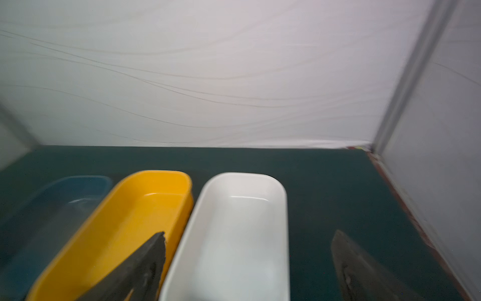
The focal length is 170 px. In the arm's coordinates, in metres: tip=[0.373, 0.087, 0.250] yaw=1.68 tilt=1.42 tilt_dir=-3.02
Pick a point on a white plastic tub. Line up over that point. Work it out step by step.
White plastic tub: at (231, 261)
Where the gripper would land: below the picture
Gap right in the picture ≈ -0.040 m
Gap up in the picture ≈ 0.081 m
Picture right, in the arm's axes = (cos(yaw), sin(yaw)) = (cos(1.68), sin(1.68)) = (-0.109, 0.994)
Picture up, in the arm's axes = (-sin(yaw), cos(yaw)) = (-0.994, -0.109)
Move = gap right × picture right + gap up × picture up = -0.040 × (-0.109, 0.994) + 0.081 × (-0.994, -0.109) = (-0.076, -0.049) m
New position = tip + move = (0.373, 0.087) + (-0.076, -0.049) = (0.297, 0.038) m
Length of the move = √((-0.076)² + (-0.049)²) = 0.090 m
Lined up already (within 0.02 m)? 0.090 ≥ 0.02, so no
